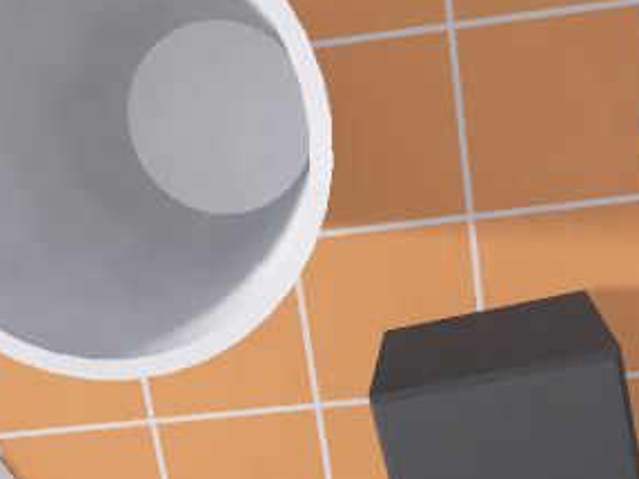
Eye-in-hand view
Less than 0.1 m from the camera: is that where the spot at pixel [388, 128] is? No
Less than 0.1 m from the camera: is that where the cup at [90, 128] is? No
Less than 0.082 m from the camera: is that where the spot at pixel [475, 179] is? No
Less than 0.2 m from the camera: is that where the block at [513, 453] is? Yes
